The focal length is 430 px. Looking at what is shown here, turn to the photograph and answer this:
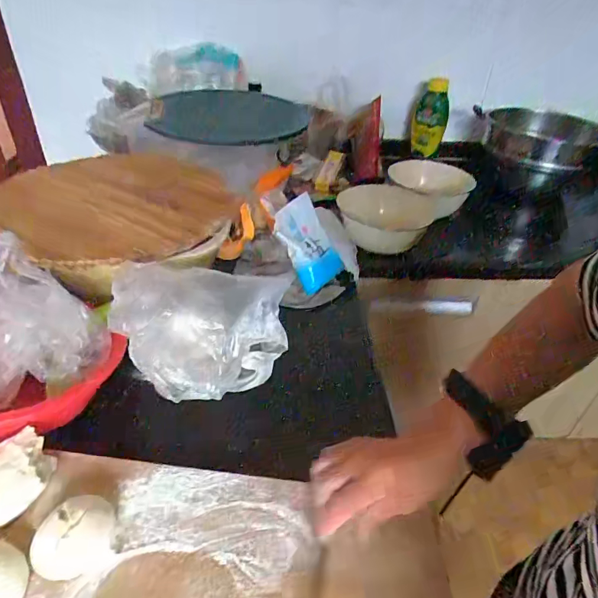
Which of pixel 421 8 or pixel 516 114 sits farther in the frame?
pixel 516 114

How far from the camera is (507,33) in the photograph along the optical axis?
3.286 ft

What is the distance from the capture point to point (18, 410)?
486 mm

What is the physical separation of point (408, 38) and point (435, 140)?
0.41m

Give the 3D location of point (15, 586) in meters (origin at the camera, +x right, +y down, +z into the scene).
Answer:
(-0.238, 0.241, 0.365)

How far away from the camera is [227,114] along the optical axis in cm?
70.0

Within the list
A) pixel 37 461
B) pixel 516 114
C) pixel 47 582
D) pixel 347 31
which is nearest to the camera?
pixel 47 582

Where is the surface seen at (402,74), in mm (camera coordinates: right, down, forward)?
(253, -548, 1062)

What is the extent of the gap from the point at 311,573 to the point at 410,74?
1089mm

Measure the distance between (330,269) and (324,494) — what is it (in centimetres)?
45.4

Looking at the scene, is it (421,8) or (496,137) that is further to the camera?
(496,137)

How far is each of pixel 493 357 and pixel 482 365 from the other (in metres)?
0.01

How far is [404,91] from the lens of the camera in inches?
44.48

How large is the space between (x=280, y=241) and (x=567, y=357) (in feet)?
1.52

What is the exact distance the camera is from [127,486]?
1.471 ft

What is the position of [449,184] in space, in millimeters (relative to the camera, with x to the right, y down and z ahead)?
(348, -266, 1007)

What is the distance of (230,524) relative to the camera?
1.400 ft

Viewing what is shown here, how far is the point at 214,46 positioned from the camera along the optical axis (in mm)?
453

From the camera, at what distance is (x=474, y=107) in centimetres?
120.6

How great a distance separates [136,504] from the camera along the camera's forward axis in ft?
1.43

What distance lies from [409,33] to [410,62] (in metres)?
0.16

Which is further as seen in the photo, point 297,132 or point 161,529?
point 297,132

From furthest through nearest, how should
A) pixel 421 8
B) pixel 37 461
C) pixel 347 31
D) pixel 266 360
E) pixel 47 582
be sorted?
pixel 421 8 > pixel 347 31 > pixel 266 360 > pixel 37 461 > pixel 47 582
